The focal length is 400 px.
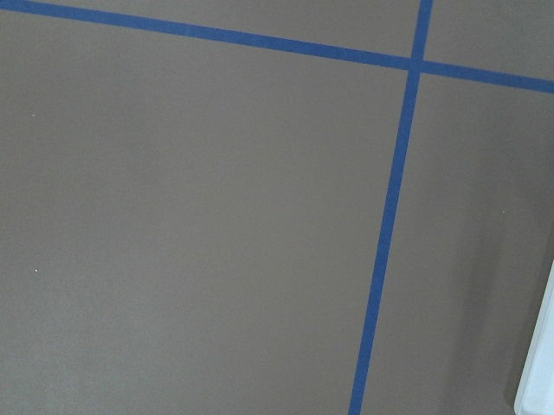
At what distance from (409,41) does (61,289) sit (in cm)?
35.6

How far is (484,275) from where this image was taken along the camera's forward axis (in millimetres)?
334

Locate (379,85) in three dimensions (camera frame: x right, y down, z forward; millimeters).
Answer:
(83, -101, 327)

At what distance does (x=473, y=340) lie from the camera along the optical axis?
33.7 centimetres

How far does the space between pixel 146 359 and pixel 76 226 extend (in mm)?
129

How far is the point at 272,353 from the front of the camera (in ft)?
1.127

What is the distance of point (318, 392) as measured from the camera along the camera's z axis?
13.56 inches

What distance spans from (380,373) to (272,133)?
223 millimetres

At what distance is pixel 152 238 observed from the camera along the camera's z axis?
340mm

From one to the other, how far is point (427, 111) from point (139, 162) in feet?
0.789

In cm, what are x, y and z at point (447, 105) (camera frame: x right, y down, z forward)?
(13.8, -8.5, 32.6)

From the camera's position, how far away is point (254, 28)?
327 mm

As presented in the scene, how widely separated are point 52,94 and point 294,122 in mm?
204

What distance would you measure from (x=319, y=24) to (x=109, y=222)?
0.784ft

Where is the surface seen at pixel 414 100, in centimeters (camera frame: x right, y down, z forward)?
(11.1, -8.9, 32.7)

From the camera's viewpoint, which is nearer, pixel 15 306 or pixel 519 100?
pixel 519 100

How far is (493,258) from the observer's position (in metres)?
0.333

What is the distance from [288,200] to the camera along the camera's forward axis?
1.100 ft

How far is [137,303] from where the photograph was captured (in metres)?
0.344
